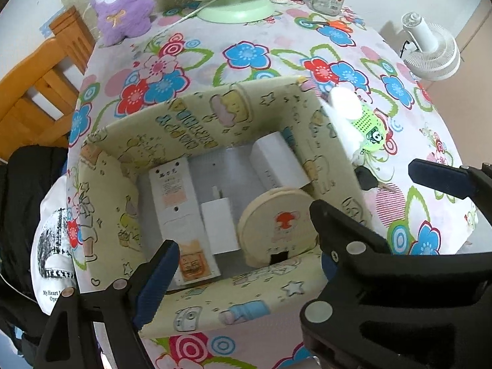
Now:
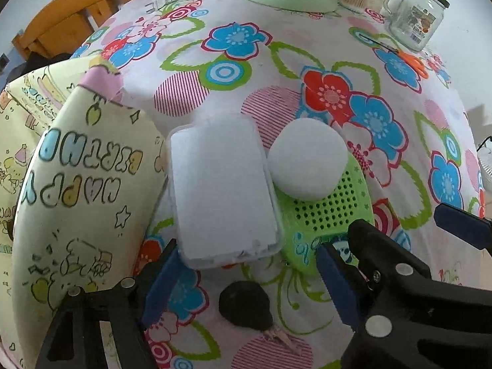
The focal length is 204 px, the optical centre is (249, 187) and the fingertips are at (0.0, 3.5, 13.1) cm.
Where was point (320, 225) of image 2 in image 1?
[363, 129]
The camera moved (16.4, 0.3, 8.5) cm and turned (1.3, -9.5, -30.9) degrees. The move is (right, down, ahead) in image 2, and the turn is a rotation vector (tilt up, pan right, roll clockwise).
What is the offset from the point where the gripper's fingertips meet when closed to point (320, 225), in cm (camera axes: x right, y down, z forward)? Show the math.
Match in image 1: (363, 129)
Lens distortion: too large to triangulate
Estimated depth ≈ 12.4 cm
Right of the camera ≈ 4.6 cm
Down from the camera ≈ 2.4 cm
Offset = (right, down, depth) - fingertips = (4.6, 2.4, 12.4) - (0.0, 3.5, 13.1) = (4.6, -1.1, -0.7) cm
Between the fingers? maybe
